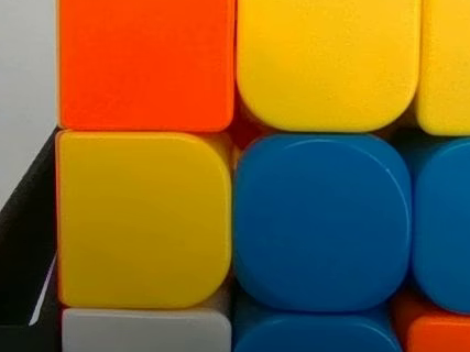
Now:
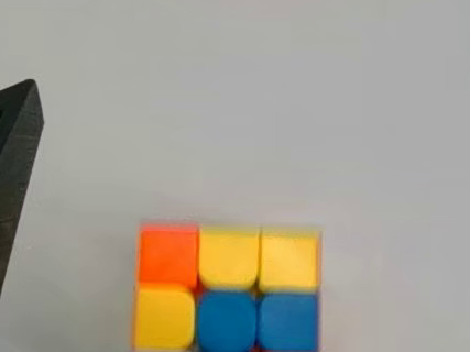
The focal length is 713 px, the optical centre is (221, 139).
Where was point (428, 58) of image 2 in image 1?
out of view
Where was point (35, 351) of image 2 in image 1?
out of view
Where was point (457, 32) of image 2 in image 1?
out of view
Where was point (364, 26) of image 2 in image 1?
out of view
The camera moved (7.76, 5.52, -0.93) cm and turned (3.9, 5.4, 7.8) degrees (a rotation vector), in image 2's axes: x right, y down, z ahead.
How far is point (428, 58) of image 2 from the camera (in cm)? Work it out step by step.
Match in image 1: out of view, so can't triangulate
Depth by eye ≈ 34.7 cm
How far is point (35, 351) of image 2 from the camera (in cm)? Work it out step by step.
Match in image 1: out of view, so can't triangulate
Depth by eye ≈ 28.7 cm
